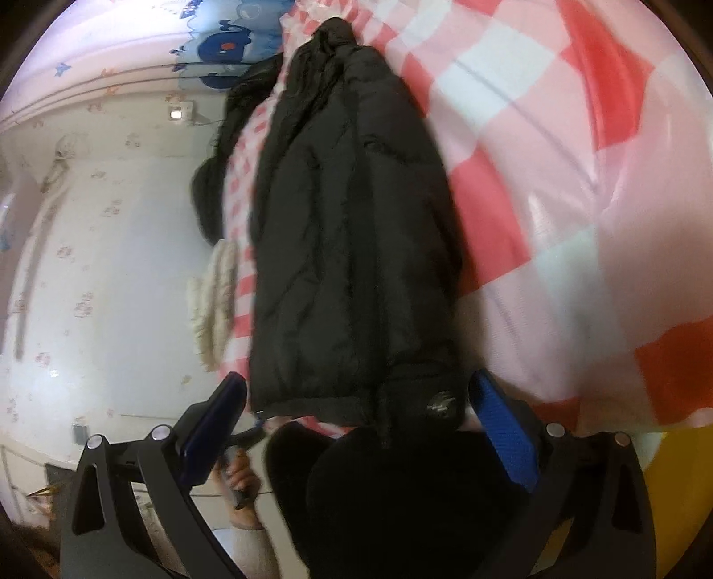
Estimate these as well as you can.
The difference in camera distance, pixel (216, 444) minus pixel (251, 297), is -604mm.
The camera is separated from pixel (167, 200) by 1078mm.
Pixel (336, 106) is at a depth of 223mm.
